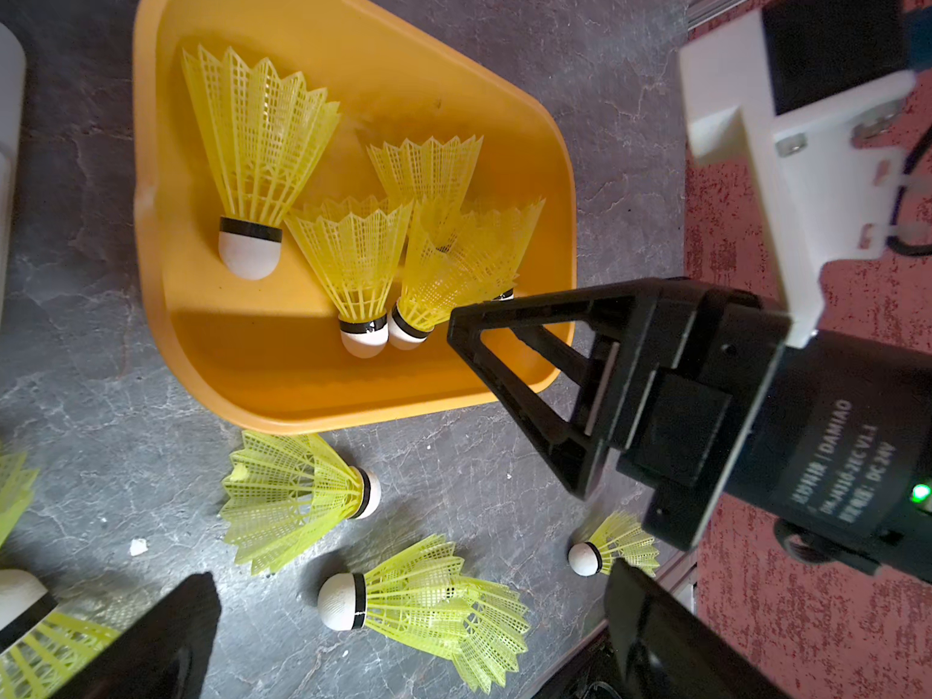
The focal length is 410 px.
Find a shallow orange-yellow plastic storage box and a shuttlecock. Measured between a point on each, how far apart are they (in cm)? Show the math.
Shallow orange-yellow plastic storage box: at (247, 338), depth ~ 20.2 cm
Shuttlecock: at (267, 124), depth ~ 16.0 cm
Offset across the image ~ 8.1 cm
Depth offset = 20.2 - 16.0 = 4.2 cm
Total distance = sqrt(offset across the image**2 + depth offset**2) = sqrt(8.1**2 + 4.2**2) = 9.1 cm
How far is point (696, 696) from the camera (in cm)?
6.7
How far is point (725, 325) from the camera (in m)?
0.100
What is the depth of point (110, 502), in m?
0.173
